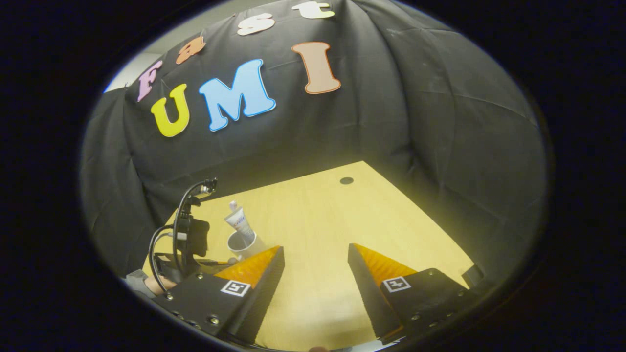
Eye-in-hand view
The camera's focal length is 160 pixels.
I need to know which is nearer the camera, point (384,127) or point (345,274). Reply in plain English.
Answer: That would be point (345,274).
Is point (223,209) more remote from the camera than point (222,256)? (yes/no)
Answer: yes
Point (343,77) is how far from point (345,274)? Reply in plain English.
Answer: About 76.6 centimeters, straight-line.
Nearer to camera: point (256,184), or point (343,77)? Reply in plain English.
Answer: Looks like point (343,77).
Tell me the distance between the camera and point (299,118). Reply in plain English.
Answer: It's about 61.7 centimeters away.
